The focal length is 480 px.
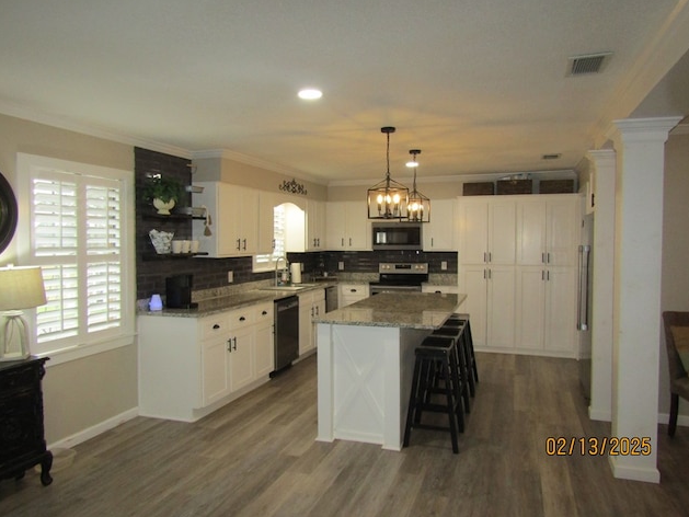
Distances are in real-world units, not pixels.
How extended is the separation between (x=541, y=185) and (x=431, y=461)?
14.1ft

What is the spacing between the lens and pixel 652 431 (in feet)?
9.90

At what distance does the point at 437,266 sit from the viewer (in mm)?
7163

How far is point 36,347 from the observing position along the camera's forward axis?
3359mm

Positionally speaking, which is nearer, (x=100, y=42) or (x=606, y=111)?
(x=100, y=42)

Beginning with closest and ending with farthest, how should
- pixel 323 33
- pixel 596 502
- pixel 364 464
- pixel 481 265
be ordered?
pixel 323 33 → pixel 596 502 → pixel 364 464 → pixel 481 265

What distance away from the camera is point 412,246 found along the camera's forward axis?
7031mm

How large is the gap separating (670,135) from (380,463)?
3.46 m

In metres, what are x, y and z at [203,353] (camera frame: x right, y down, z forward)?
(-1.21, 0.81, 4.11)

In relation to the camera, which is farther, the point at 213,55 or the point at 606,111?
the point at 606,111

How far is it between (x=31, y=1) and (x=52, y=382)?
2658 millimetres

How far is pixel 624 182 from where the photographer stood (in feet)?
9.81

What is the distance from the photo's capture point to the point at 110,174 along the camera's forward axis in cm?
395

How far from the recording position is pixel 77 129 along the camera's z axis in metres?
3.66

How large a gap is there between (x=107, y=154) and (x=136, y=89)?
1272mm

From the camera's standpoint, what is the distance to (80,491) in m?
2.98

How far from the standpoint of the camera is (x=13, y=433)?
292 cm

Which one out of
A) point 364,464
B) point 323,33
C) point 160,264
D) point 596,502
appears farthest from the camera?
point 160,264

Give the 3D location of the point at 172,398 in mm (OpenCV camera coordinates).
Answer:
(-1488, 1209, 4164)

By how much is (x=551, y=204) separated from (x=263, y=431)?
14.8 ft

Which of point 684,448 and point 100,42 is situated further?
point 684,448

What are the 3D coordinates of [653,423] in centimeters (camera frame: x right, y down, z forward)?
(194, 104, 301)

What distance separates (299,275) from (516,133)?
3.50 meters
